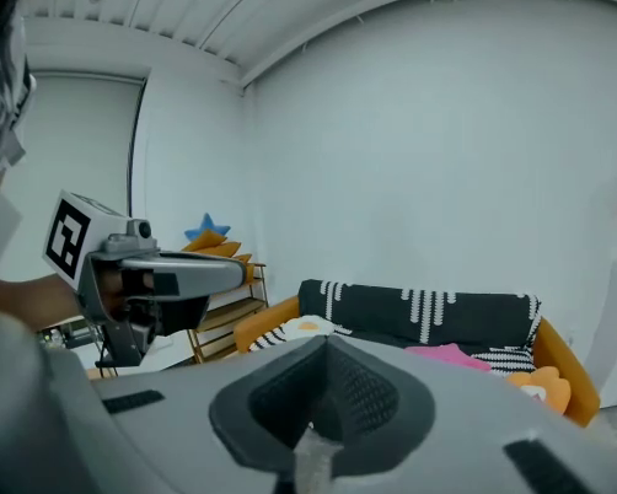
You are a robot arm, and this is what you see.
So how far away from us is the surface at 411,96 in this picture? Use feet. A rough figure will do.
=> 3
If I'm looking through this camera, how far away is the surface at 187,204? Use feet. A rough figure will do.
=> 5
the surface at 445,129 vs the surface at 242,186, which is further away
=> surface at 242,186
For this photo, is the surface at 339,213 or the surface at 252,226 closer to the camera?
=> surface at 339,213
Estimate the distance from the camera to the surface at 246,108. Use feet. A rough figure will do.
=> 6
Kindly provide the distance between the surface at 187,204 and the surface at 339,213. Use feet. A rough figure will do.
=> 4
